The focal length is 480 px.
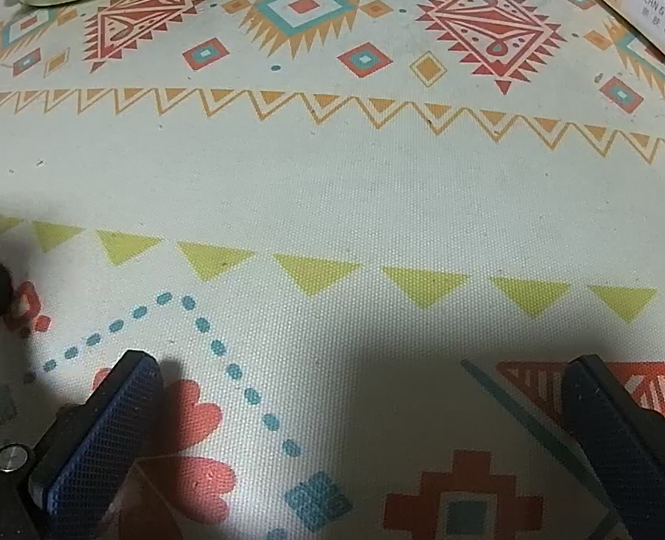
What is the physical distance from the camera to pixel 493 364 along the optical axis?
11.8cm

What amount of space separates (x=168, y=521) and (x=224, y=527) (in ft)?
0.05

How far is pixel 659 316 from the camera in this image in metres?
0.12

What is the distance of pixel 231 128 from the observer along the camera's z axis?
16.6cm

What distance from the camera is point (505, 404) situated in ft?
0.37

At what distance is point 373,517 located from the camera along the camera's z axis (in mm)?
101

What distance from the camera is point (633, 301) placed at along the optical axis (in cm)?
12.3

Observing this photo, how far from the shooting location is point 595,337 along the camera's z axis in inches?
4.68

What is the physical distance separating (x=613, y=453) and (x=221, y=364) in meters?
0.10

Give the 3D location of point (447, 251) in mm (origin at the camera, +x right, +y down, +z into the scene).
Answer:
(33, -5, 136)

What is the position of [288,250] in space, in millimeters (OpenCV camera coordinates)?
(-13, -6, 139)

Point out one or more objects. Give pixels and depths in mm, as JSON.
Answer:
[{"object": "patterned tablecloth", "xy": [369, 179], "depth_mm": 151}]

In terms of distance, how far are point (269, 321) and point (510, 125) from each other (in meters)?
0.11

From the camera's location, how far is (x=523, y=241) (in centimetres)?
13.6

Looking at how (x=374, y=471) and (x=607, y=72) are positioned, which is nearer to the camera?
(x=374, y=471)

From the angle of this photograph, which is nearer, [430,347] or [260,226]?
[430,347]

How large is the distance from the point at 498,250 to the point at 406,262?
0.03 meters

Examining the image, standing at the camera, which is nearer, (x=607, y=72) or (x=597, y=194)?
(x=597, y=194)
